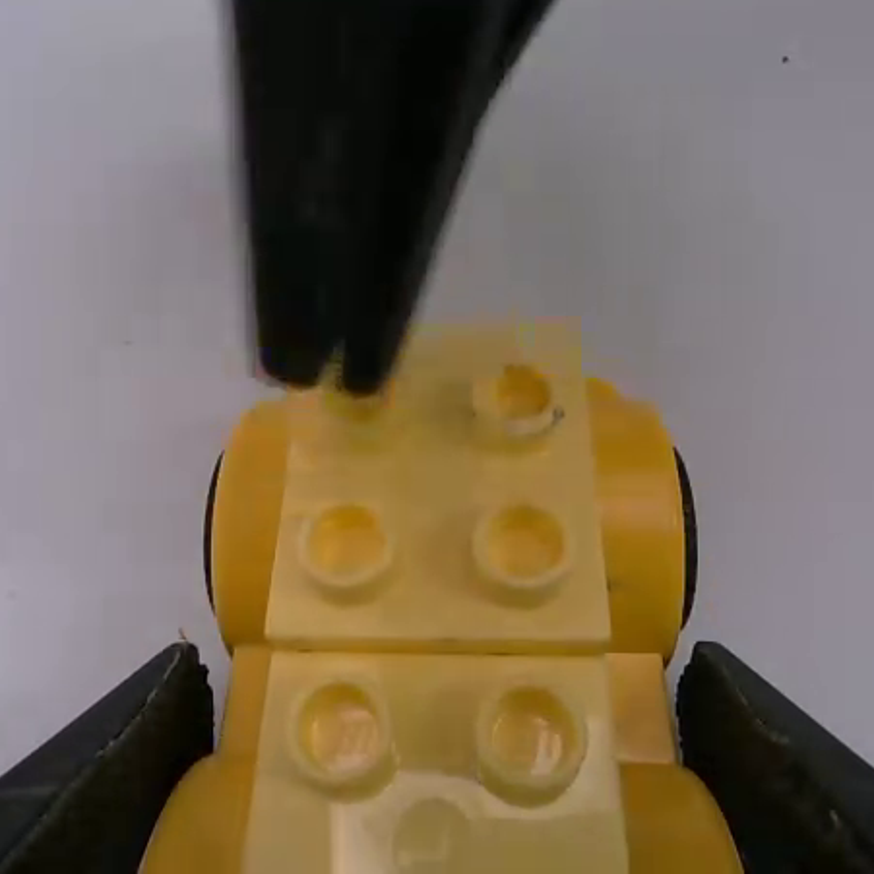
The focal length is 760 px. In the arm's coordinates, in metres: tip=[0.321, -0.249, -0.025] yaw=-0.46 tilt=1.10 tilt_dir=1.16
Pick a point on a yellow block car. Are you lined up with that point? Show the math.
Yellow block car: at (440, 593)
Spot straight below the gripper: (431, 690)
Error right in the image: about 0.004 m
Error up in the image: about -0.001 m
Image right, in the arm's axes = (cos(yaw), sin(yaw)) = (cos(-0.46), sin(-0.46)) = (0.896, -0.444)
Image up, in the arm's axes = (-sin(yaw), cos(yaw)) = (0.444, 0.896)
Move = error right * image right + error up * image up = 0.004 * (0.896, -0.444) + (-0.001) * (0.444, 0.896) = (0.003, -0.003) m
Goal = tip + move = (0.321, -0.249) + (0.003, -0.003) = (0.324, -0.252) m
Length of the move = sqrt(0.003^2 + (-0.003)^2) = 0.004 m
Lined up (within 0.02 m)? 0.004 < 0.02, so yes
